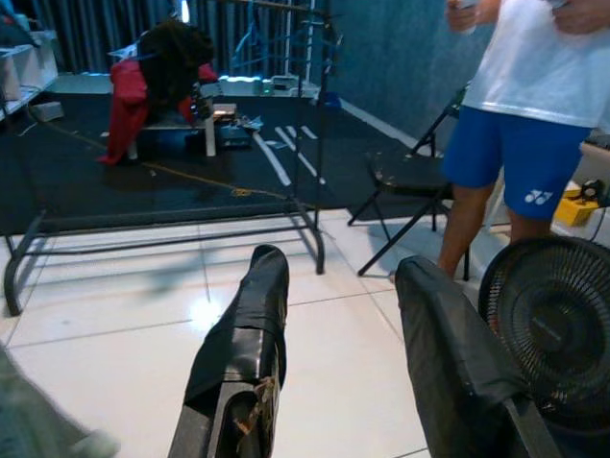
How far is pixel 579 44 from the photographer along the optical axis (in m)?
0.761

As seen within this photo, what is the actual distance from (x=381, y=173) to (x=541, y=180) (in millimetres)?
542

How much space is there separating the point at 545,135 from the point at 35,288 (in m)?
1.546

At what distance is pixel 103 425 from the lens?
865 mm

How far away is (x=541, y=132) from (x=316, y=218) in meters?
0.772

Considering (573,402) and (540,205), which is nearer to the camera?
(573,402)

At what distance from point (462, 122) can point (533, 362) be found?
0.632 metres

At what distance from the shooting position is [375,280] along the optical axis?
1412 mm

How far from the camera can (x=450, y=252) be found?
4.067 ft

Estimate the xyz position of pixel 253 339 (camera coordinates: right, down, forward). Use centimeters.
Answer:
(-0.9, 1.9, 6.8)

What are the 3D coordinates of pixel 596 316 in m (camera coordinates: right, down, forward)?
(0.458, 0.138, 0.605)

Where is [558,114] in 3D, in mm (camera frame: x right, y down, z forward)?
(539, -243, 813)

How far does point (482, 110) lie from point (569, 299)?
0.524 m

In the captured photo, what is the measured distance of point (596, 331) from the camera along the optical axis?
1.992ft

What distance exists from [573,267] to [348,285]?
0.814 m

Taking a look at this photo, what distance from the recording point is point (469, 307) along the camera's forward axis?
78 millimetres

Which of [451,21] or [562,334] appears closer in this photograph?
[562,334]

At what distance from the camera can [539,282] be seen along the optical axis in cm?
67.9

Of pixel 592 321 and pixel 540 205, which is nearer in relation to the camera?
pixel 592 321

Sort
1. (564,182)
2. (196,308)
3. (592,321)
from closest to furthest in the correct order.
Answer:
(592,321) < (564,182) < (196,308)

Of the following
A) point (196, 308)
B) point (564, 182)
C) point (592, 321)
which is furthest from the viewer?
point (196, 308)

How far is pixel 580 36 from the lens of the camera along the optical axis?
2.476 feet

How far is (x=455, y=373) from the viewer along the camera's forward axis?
0.223 feet
